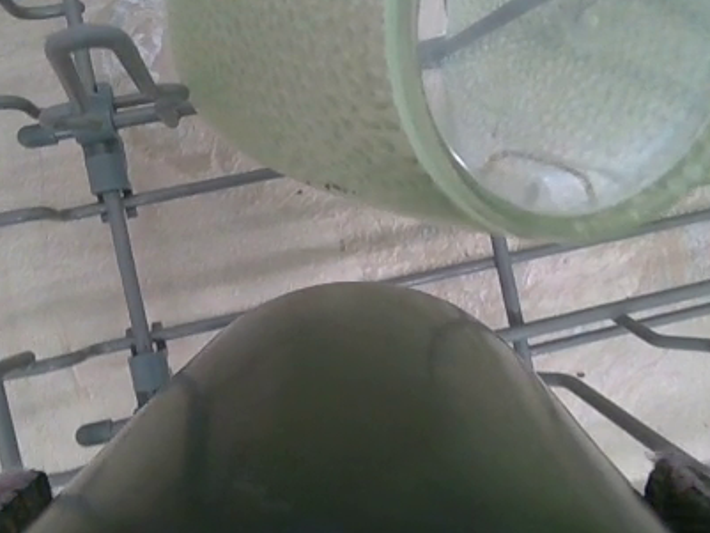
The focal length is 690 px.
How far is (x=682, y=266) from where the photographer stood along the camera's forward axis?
25.3 centimetres

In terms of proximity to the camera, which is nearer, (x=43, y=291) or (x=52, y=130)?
(x=52, y=130)

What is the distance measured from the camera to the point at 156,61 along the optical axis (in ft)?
0.75

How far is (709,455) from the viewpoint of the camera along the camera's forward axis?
25.3cm

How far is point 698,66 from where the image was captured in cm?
9.5

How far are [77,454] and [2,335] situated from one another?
0.05 meters

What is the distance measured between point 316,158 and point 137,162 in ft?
0.44

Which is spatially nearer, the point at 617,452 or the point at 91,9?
the point at 91,9

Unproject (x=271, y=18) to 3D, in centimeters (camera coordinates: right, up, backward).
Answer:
(-1.3, 3.8, -10.5)

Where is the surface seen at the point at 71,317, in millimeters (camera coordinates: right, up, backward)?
(-93, -17, -224)

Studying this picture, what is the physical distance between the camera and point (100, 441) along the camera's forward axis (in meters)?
0.19

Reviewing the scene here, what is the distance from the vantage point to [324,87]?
96 millimetres

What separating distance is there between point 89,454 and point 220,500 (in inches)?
7.36

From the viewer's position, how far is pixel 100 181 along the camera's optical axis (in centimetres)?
19.0

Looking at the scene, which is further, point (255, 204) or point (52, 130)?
point (255, 204)

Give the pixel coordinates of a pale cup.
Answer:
(486, 20)

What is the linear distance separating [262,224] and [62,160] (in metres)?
0.07

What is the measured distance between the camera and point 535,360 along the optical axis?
246 mm
